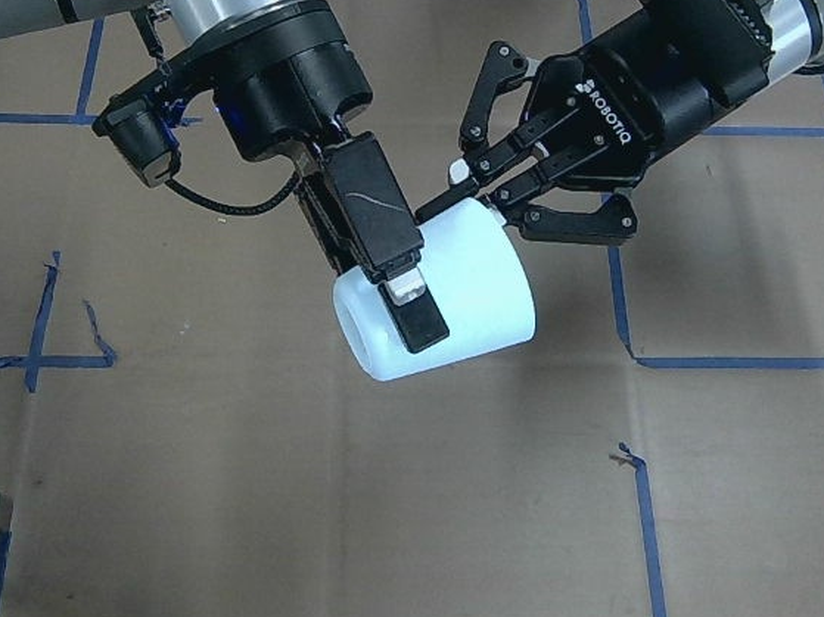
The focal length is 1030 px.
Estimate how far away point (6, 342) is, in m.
0.848
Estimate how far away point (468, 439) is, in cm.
82.5
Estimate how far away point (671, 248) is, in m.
0.922
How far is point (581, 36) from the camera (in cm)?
104.1
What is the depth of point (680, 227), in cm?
93.8
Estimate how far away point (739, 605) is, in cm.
77.2
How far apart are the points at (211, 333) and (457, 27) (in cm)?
39.9
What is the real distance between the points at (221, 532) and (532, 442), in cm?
25.3
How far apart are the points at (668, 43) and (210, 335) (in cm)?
48.8
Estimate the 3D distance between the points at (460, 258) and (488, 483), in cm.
35.3
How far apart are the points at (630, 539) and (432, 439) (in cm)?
17.1
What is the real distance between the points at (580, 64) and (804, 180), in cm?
49.8
